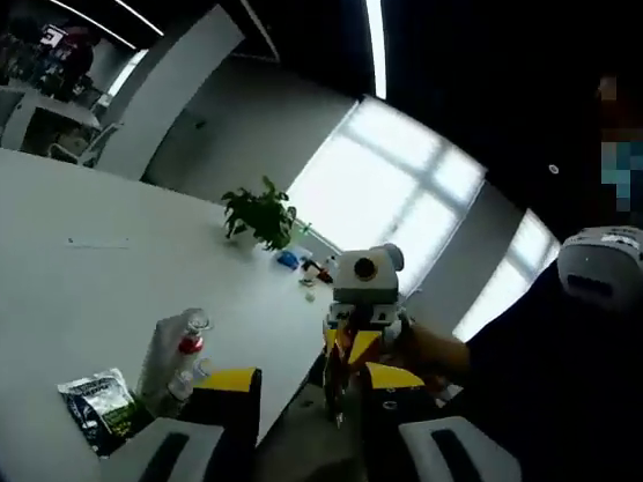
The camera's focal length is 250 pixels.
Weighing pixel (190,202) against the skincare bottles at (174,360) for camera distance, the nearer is the skincare bottles at (174,360).
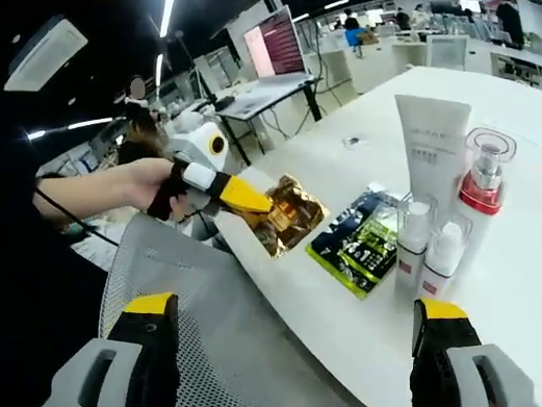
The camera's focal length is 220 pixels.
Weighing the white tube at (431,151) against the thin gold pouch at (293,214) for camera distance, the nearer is the white tube.
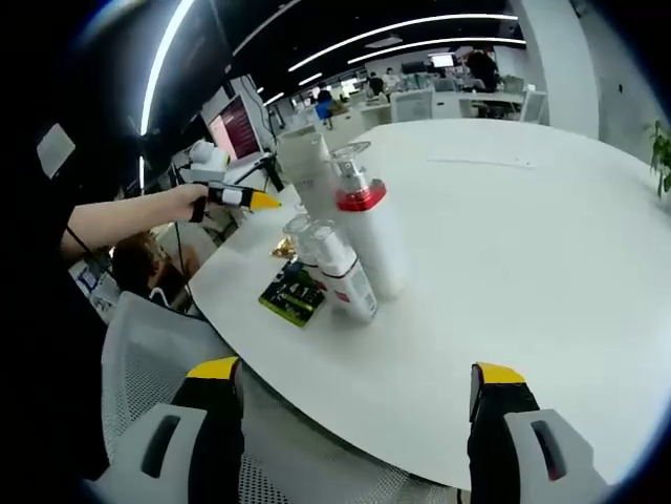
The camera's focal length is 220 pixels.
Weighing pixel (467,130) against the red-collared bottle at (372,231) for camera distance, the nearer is the red-collared bottle at (372,231).
